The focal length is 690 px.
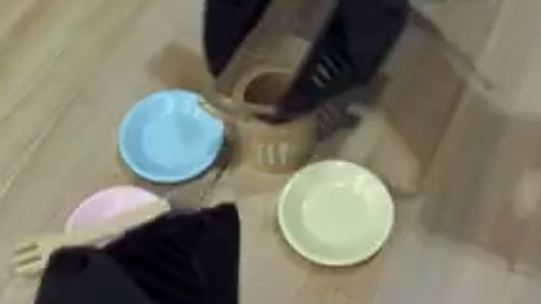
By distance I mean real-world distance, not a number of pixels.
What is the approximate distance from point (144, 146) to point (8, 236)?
118 mm

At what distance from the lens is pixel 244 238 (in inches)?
18.96

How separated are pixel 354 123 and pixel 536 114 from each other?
0.135 m

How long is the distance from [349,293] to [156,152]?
0.176 metres

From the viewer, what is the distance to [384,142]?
517 millimetres

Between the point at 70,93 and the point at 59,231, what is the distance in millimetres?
119

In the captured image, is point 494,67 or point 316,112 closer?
point 316,112

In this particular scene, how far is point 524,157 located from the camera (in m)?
0.509

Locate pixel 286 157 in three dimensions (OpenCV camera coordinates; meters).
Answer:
(0.011, 0.004, 0.495)

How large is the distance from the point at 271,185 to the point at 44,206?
0.549 ft

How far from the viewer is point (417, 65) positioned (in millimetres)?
550

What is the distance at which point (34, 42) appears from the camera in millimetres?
570

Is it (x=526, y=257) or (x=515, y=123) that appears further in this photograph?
(x=515, y=123)

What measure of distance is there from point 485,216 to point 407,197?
5.4 cm

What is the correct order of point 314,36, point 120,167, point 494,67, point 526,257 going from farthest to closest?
point 494,67 > point 120,167 > point 526,257 > point 314,36

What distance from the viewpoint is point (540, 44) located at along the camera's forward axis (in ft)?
1.826

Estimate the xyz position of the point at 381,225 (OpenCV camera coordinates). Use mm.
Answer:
(76, 51, 476)

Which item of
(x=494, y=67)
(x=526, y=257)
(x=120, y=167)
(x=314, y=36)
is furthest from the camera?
(x=494, y=67)

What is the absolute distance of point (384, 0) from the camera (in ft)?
1.365

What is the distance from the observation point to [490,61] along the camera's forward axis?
55.1 cm

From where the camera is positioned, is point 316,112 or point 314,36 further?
point 316,112

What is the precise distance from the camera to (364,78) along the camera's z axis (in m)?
0.409

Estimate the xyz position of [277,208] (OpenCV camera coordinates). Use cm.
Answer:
(0.5, 4.1, 49.4)
